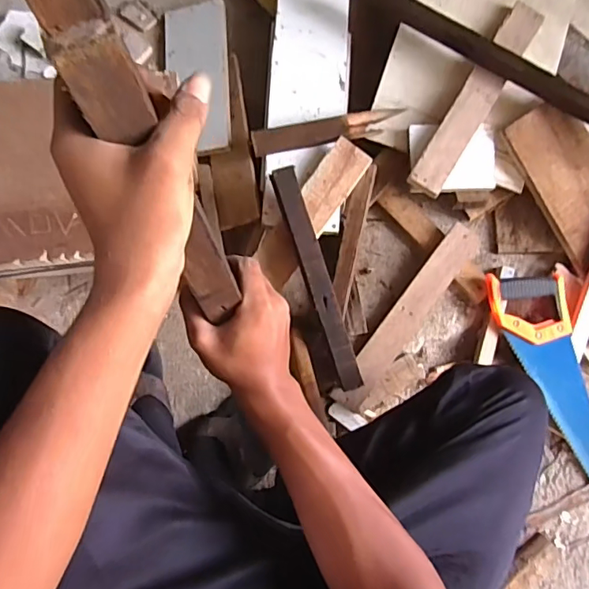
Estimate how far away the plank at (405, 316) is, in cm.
78.5
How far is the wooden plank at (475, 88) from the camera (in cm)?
75.4
